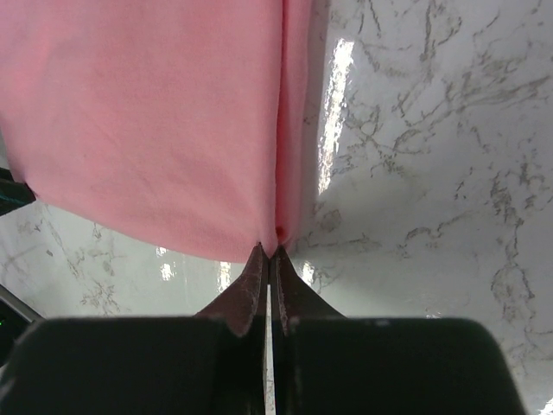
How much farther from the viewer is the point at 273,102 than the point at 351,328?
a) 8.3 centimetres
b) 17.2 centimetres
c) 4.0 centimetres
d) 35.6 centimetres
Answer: a) 8.3 centimetres
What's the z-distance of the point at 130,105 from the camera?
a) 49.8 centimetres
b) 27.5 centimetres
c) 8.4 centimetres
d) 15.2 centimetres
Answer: d) 15.2 centimetres
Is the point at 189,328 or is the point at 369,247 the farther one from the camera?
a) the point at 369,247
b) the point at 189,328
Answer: a) the point at 369,247
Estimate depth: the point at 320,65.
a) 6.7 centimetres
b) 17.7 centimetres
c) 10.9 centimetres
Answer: c) 10.9 centimetres
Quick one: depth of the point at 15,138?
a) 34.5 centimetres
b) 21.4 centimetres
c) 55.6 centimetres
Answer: b) 21.4 centimetres
